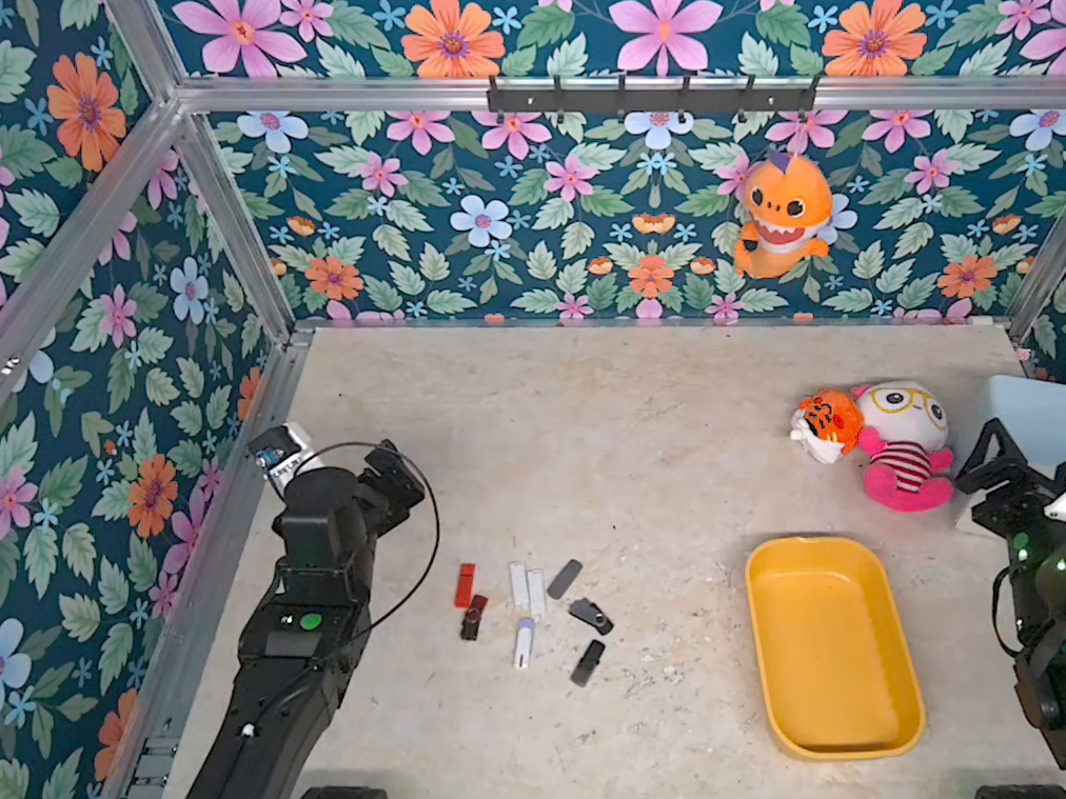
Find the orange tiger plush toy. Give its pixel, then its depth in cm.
(826, 424), 102.7 cm
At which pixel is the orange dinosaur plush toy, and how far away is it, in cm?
(788, 206), 98.3 cm
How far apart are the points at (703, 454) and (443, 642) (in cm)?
42.5
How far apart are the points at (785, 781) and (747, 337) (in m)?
0.643
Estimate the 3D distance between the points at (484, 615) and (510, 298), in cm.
51.7
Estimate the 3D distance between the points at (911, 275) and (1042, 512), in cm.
61.1
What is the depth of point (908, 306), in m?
1.249
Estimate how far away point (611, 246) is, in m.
1.158
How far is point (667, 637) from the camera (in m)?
0.912
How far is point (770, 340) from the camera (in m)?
1.216
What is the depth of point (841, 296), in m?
1.235
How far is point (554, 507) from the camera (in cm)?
102.6
